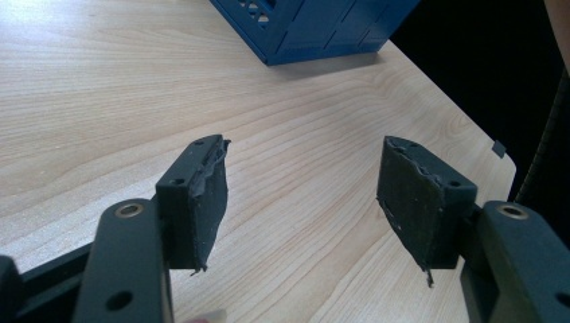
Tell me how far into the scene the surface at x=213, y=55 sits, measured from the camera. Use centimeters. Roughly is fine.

roughly 26 cm

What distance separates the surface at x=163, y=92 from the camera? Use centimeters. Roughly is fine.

roughly 21 cm

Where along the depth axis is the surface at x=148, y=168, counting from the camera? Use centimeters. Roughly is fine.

roughly 17 cm

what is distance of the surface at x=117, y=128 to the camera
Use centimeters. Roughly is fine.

roughly 18 cm

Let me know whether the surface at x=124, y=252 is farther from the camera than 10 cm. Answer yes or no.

no

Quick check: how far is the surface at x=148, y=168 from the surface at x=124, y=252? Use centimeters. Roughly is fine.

roughly 12 cm

